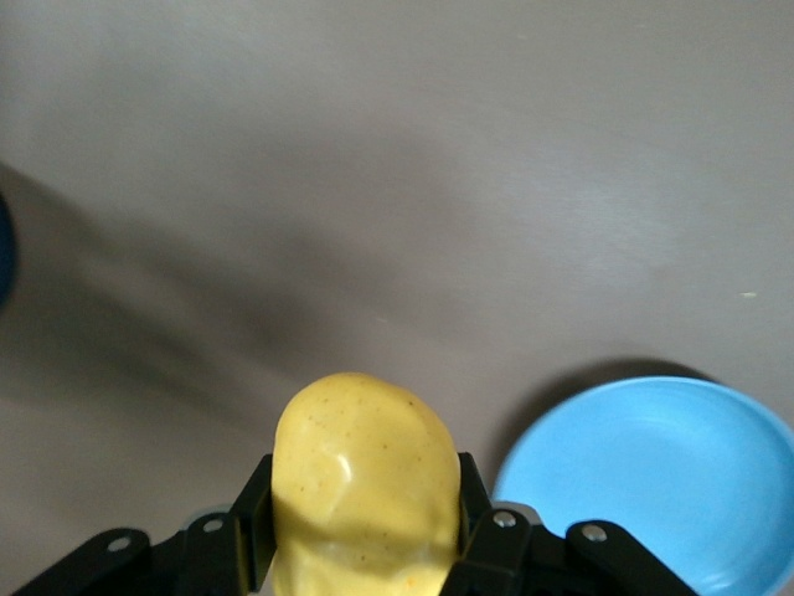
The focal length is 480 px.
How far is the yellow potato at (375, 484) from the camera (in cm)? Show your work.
Actual size ~ 5.2 cm
Edge pixels: (272, 484), (459, 484)
Size in pixels = 459 - 272 = 187 px
Depth = focal length * actual size / size in pixels = 480 * 5.2 / 187 = 13.3 cm
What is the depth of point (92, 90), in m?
0.31
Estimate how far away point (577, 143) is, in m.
0.28
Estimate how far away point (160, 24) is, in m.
0.29
